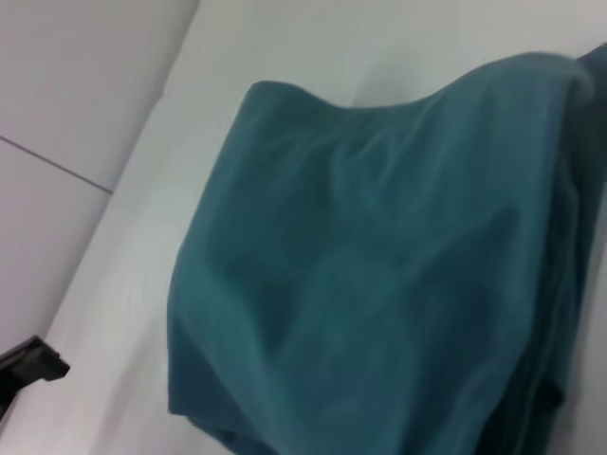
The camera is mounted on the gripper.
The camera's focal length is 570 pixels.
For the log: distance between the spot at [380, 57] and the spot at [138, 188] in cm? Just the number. 45.5
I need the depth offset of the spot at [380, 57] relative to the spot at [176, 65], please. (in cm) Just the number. -46.0
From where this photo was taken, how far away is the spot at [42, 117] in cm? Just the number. 84.4
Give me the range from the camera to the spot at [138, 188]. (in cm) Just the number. 78.8
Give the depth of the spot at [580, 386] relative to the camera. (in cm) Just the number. 22.8
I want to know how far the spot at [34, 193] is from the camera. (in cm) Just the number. 84.3
